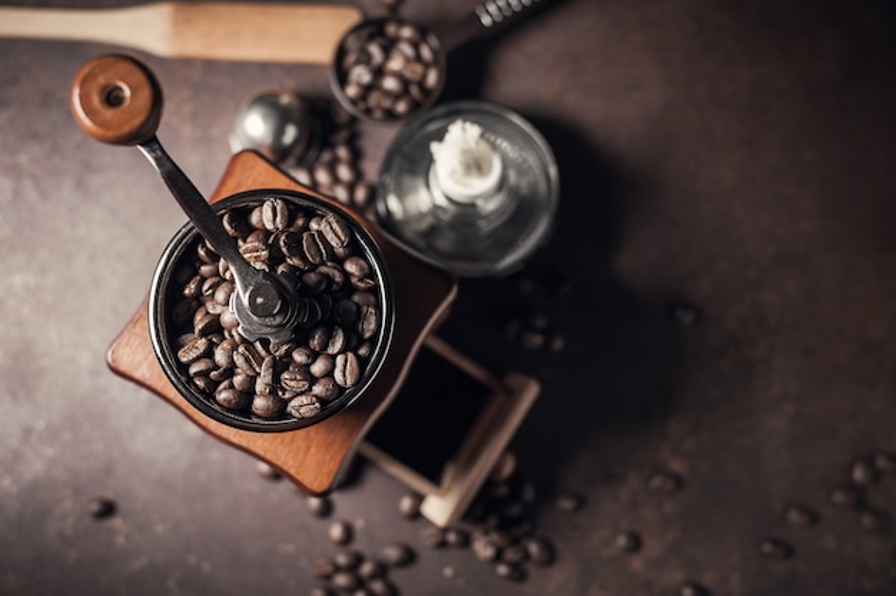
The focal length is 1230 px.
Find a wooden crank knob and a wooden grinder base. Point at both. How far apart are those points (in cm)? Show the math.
Wooden crank knob: at (116, 101), depth ≈ 40.5 cm
Wooden grinder base: at (342, 427), depth ≈ 48.6 cm
Difference in the image plane ≈ 13.4 cm
Depth difference = 48.6 - 40.5 = 8.1 cm
Total distance = √(difference in the image plane² + depth difference²) = √(13.4² + 8.1²) = 15.7 cm
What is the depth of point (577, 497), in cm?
64.5
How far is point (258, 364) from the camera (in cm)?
45.2
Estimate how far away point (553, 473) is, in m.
0.650
